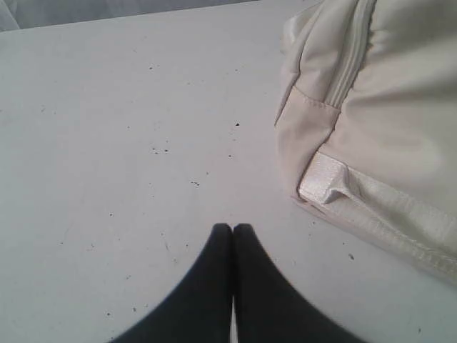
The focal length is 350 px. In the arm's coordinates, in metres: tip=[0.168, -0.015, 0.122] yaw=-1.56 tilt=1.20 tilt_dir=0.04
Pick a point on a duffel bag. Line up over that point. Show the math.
Duffel bag: at (371, 121)
Going straight down, the gripper lands: below the picture
Offset right in the picture ≈ 0.102 m
Offset up in the picture ≈ 0.144 m
Picture right, in the arm's axes = (cos(yaw), sin(yaw)) = (cos(-1.56), sin(-1.56)) = (0.011, -1.000)
Picture up, in the arm's axes = (-sin(yaw), cos(yaw)) = (1.000, 0.011)
Move = offset right × picture right + offset up × picture up = 0.102 × (0.011, -1.000) + 0.144 × (1.000, 0.011) = (0.145, -0.100) m
New position = tip + move = (0.168, -0.015) + (0.145, -0.100) = (0.313, -0.115) m
Length of the move = √(0.145² + (-0.100)²) = 0.176 m
Lined up to begin with (within 0.02 m)? 0.176 ≥ 0.02, so no
